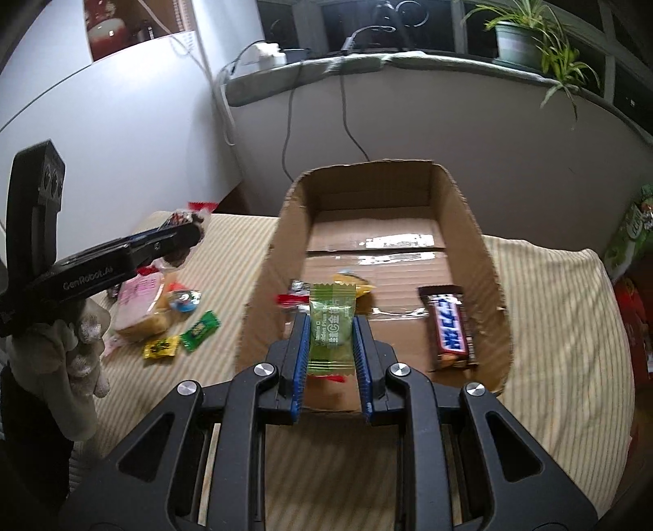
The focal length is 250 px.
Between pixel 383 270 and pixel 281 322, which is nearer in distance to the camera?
pixel 281 322

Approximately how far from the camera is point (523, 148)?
376 millimetres

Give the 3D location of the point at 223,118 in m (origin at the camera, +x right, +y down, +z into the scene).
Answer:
(-0.295, -0.394, 0.588)

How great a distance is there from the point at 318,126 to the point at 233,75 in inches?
11.56

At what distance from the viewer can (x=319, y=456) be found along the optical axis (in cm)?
14.1

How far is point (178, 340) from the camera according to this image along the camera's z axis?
0.226m

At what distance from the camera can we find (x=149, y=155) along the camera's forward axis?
0.435 meters

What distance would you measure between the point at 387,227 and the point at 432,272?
80 millimetres

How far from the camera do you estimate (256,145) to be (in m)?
0.615

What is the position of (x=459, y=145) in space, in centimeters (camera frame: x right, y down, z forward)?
(27.7, -23.7, 44.2)

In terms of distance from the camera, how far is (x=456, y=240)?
0.220 metres

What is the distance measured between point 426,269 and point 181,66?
2.301ft

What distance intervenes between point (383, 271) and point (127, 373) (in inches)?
12.35

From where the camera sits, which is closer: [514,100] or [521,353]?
[521,353]

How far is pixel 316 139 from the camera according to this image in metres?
0.548

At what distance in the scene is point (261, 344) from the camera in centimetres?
17.3

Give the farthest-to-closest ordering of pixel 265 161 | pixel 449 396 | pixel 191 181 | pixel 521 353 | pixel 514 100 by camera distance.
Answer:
pixel 265 161
pixel 191 181
pixel 514 100
pixel 521 353
pixel 449 396

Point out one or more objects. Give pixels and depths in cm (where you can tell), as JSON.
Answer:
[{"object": "pink-labelled bread bag", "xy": [141, 306], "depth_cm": 22.7}, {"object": "light green candy packet", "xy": [331, 327], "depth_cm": 12.4}, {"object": "chocolate bar", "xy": [448, 325], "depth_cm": 16.6}, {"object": "yellow sweet", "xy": [359, 283]}, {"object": "green sweet", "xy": [200, 335], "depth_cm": 22.5}, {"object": "striped cloth", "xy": [551, 306]}]
